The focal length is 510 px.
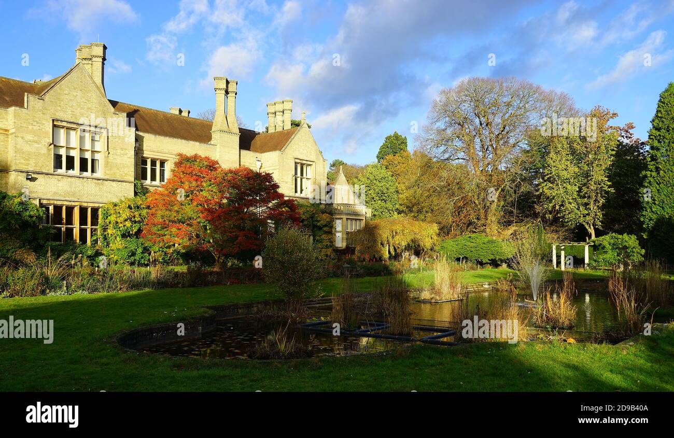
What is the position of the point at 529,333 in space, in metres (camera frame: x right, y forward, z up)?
(3.99, 10.62, -2.37)

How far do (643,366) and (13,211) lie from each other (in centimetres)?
2060

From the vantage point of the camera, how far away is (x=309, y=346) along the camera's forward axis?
9.10 meters

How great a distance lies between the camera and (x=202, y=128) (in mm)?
31078

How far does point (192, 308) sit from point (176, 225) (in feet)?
27.2

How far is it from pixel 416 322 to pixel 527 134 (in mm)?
26565

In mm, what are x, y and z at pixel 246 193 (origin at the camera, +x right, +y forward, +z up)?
(-3575, 20109, 1019)

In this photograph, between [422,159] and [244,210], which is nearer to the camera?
[244,210]

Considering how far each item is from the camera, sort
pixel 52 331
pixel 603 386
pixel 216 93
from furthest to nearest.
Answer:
pixel 216 93 → pixel 52 331 → pixel 603 386

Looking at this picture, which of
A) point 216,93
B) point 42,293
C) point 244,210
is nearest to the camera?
point 42,293

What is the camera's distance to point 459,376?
635cm

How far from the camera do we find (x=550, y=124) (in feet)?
113

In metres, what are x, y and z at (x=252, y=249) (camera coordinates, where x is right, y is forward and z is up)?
(-3.75, 22.64, -1.35)

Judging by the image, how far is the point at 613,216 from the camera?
108 ft

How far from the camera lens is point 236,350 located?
8953mm

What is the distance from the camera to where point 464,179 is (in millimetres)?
34844

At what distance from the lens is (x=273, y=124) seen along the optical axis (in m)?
38.1

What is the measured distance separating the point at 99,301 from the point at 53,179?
35.0 ft

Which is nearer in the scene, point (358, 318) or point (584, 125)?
point (358, 318)

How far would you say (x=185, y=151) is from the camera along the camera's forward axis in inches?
1086

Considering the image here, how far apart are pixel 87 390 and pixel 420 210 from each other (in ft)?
126

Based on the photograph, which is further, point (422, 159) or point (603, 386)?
point (422, 159)
